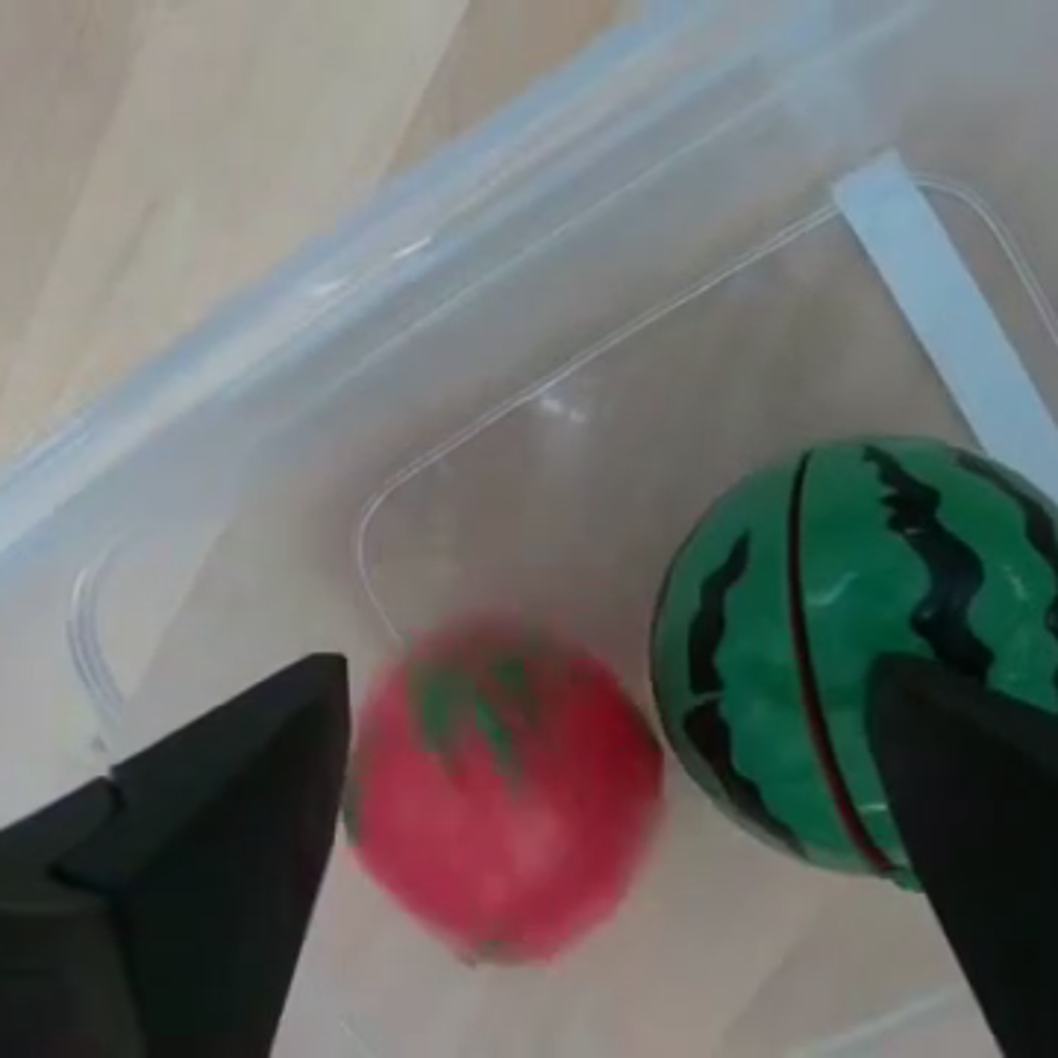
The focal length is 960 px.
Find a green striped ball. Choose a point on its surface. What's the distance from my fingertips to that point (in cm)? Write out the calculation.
Where the fingertips would meet: at (619, 705), depth ≈ 11.0 cm
Green striped ball: at (889, 648), depth ≈ 10.9 cm
Forward = object depth - fingertip depth = 10.9 - 11.0 = -0.1 cm
Right of the fingertips ≈ 3.1 cm
Down from the fingertips ≈ -0.7 cm
Total distance = sqrt(forward^2 + right^2 + down^2) = sqrt((-0.1)^2 + 3.1^2 + (-0.7)^2) = 3.2 cm
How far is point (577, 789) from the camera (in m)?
0.124
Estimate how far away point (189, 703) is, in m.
0.187
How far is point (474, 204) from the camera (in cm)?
16.1
